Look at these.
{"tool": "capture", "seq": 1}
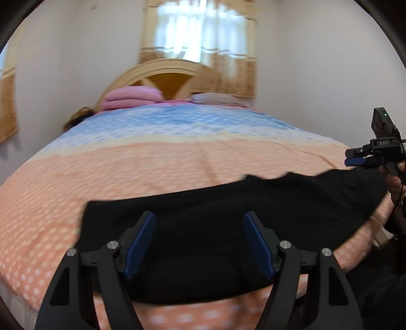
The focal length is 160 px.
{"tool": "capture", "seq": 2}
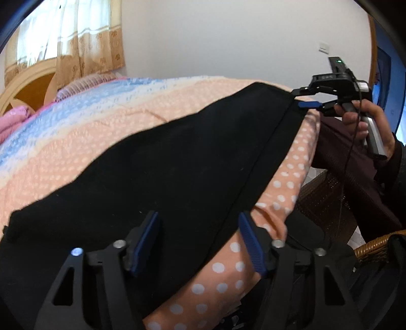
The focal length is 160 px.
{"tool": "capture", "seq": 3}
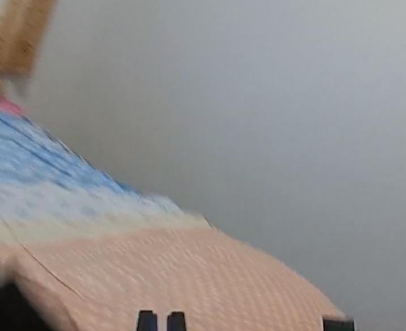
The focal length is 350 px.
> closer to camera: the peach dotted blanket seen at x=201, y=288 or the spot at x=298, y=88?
The peach dotted blanket seen at x=201, y=288.
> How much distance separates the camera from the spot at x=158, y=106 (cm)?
Around 179.1 centimetres.
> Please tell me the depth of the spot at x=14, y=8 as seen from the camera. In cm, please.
Around 154.8 centimetres.
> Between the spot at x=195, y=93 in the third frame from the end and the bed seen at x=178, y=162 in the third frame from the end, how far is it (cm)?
Around 163.0 centimetres.
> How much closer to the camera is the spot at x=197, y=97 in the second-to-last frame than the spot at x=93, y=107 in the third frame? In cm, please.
163.8 centimetres.
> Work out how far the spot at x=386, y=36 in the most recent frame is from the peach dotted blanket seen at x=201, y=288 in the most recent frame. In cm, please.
Around 134.7 centimetres.
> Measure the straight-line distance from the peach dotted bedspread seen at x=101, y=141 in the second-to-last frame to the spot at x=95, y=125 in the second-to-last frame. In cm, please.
Around 12.1 centimetres.
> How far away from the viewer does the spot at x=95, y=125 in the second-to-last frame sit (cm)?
Around 29.4 centimetres.
